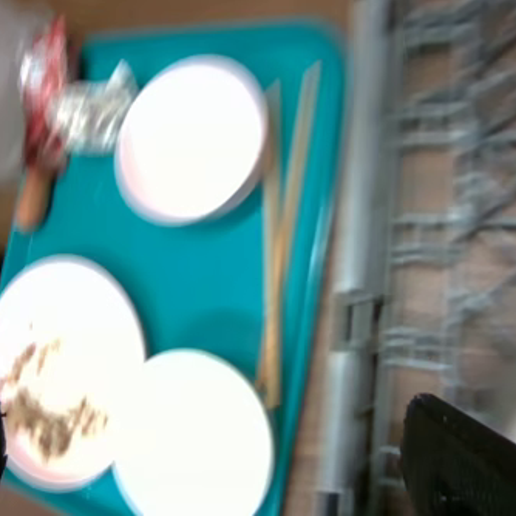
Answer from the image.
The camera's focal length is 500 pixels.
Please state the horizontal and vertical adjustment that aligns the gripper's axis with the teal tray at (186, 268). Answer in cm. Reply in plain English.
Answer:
Move 1.4 cm left and 12.0 cm down.
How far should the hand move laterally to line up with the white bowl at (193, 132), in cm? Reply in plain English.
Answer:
Something like 0.7 cm left.
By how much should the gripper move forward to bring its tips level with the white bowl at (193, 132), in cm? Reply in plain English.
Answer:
Looks like 30.8 cm.
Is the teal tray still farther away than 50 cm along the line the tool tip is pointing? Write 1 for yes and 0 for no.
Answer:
0
